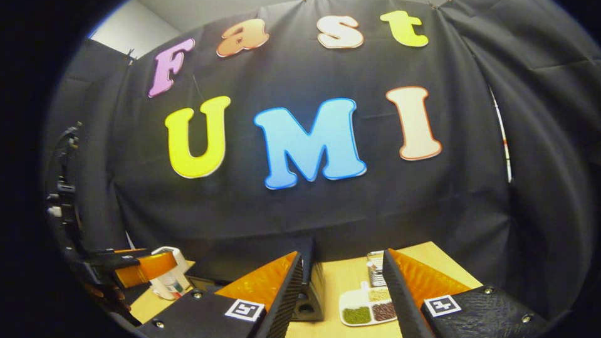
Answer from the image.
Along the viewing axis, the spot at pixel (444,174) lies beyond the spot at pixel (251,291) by 504 mm.
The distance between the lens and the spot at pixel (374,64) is 584 mm.
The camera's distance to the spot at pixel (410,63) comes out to 563 mm.
